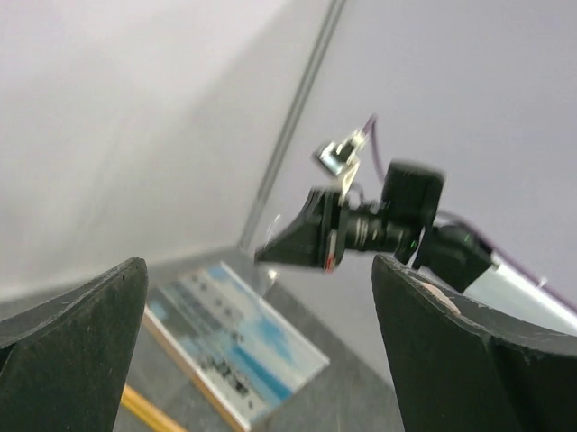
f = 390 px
**Checking: how far is point (393, 168) from my camera right now?**
I'd say 0.476 m.

**Find the real distance, not the image one, between point (376, 17) and point (51, 144).**
That's roughly 0.747 m.

**Need to know if point (247, 199) is further from the camera than point (491, 95).**
yes

**the depth at point (51, 144)?**
Point (51, 144) sits about 0.668 m away.

**Okay, point (376, 17) versus point (306, 157): which one's closer to the camera?**
Closer: point (376, 17)

**Give me the depth of point (303, 160).**
Looks like 1.086 m.

